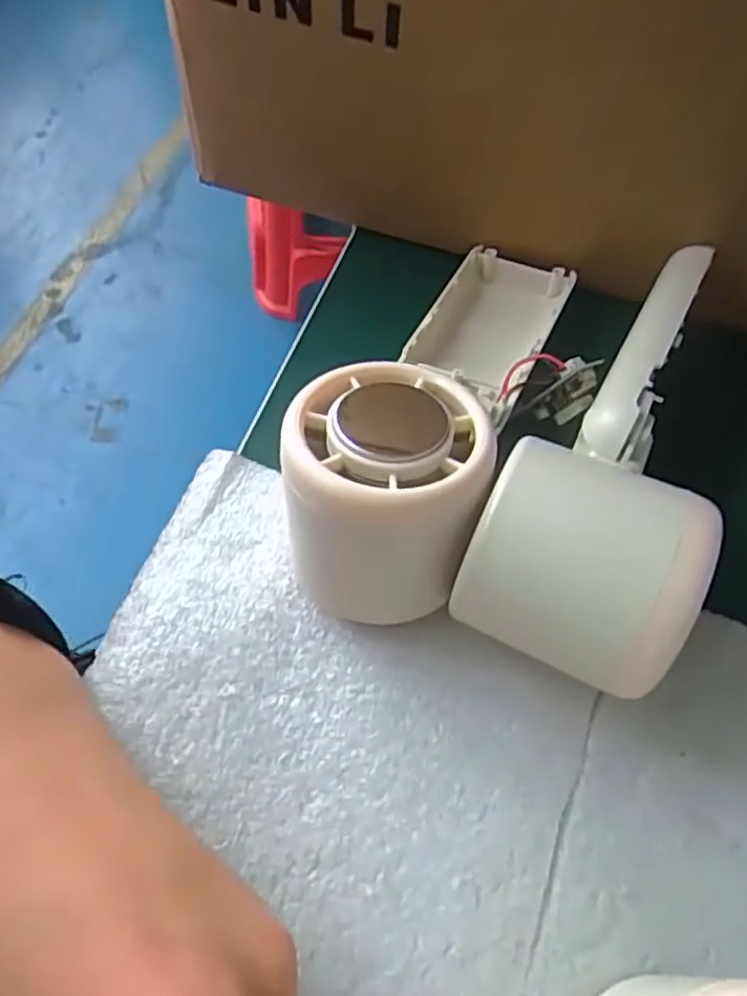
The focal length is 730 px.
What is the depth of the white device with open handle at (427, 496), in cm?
24.2
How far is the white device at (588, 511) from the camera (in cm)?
22.4
